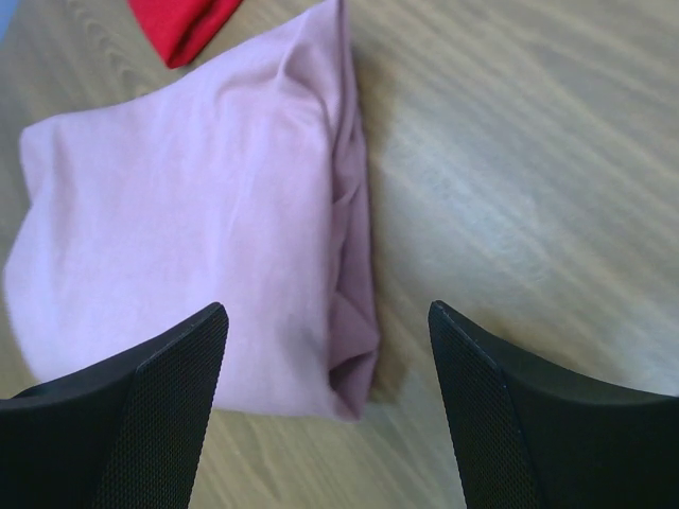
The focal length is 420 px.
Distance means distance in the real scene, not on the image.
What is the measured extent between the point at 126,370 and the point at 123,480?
0.069ft

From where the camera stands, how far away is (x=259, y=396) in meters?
0.187

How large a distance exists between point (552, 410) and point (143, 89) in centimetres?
34.1

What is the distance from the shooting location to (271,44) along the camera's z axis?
0.201m

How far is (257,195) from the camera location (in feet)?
0.647

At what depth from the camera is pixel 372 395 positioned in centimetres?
20.2

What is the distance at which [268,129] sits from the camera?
19.9 cm

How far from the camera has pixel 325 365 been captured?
17.1cm

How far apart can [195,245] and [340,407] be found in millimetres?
117

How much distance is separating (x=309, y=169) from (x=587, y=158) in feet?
0.372

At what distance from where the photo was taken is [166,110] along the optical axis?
253mm

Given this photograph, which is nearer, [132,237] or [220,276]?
[220,276]

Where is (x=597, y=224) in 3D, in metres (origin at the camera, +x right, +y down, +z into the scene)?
(0.099, -0.013, 0.160)

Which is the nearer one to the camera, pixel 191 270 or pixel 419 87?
pixel 419 87

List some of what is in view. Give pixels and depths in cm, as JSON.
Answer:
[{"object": "folded dusty-pink t-shirt", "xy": [179, 233], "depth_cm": 23.5}, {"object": "folded bright red t-shirt", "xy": [179, 27], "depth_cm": 26.3}]

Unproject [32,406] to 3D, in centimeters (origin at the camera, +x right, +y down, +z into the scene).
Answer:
(-4.6, 2.2, 6.1)

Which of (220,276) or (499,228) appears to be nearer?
(499,228)

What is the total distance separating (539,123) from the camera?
172 mm
